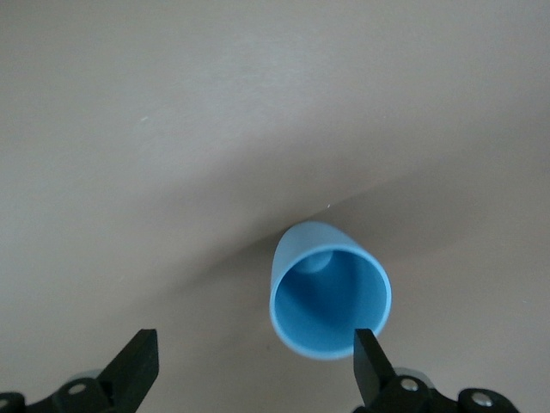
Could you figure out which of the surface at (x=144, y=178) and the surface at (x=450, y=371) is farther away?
The surface at (x=450, y=371)
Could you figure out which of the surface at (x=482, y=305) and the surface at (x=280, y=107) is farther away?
The surface at (x=482, y=305)
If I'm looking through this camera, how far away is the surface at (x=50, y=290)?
Approx. 315 mm
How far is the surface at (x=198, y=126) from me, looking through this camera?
Approx. 290 mm
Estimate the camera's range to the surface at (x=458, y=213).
Approx. 322 mm
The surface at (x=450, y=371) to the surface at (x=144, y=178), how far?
Approx. 378 mm
